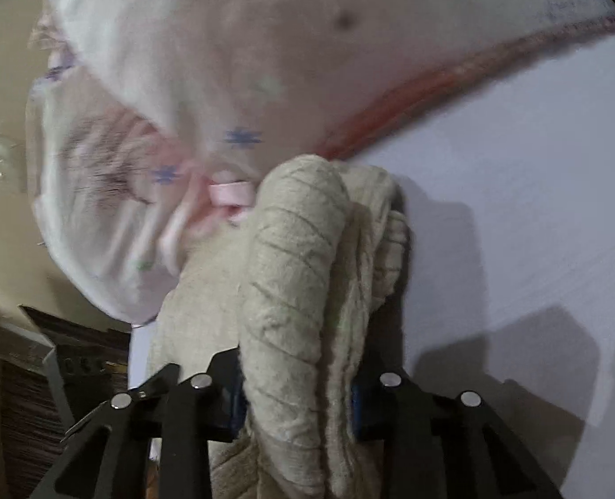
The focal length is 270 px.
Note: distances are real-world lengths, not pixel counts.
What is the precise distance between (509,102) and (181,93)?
0.643ft

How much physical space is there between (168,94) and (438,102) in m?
0.174

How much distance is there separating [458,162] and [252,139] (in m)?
0.130

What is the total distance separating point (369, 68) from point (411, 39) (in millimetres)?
31

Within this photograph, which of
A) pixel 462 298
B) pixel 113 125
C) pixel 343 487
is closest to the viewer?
pixel 343 487

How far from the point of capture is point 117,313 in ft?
1.356

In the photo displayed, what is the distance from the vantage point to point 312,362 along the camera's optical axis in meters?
0.081

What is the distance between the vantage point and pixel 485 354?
0.314 ft

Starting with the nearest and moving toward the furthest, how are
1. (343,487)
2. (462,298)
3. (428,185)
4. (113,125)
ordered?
1. (343,487)
2. (462,298)
3. (428,185)
4. (113,125)

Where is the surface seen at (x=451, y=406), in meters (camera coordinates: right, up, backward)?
(0.044, -0.047, -0.065)

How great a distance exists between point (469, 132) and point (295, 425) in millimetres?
166

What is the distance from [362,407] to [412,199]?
118 millimetres

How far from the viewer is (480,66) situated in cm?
11.8

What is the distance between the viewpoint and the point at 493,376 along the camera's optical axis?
3.51 inches

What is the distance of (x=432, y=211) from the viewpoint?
0.138 m

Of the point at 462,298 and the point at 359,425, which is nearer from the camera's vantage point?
the point at 359,425

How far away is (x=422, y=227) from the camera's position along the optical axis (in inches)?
5.49

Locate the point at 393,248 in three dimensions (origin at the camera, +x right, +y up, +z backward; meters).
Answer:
(0.041, 0.001, -0.126)

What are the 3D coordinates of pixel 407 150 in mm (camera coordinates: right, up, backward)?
(64, 64, -161)

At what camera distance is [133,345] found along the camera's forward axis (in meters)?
0.593

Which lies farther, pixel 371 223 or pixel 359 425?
pixel 371 223

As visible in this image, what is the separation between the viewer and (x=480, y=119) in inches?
4.91

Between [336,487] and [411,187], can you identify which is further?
[411,187]
